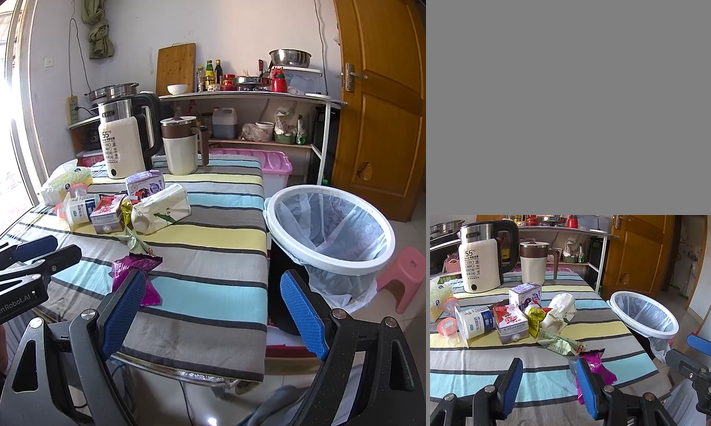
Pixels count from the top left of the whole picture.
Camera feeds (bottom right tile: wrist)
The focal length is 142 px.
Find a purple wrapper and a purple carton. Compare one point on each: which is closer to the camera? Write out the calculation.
Purple wrapper: pixel (596, 364), depth ≈ 16.2 cm
Purple carton: pixel (525, 297), depth ≈ 29.7 cm
Depths: 16.2 < 29.7
Closer to the camera: purple wrapper
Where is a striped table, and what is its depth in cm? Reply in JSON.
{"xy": [436, 370], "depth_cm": 16.9}
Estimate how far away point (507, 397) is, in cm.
7.4
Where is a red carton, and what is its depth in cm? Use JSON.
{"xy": [510, 322], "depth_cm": 22.6}
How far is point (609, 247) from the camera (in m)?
1.064
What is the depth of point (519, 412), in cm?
14.4
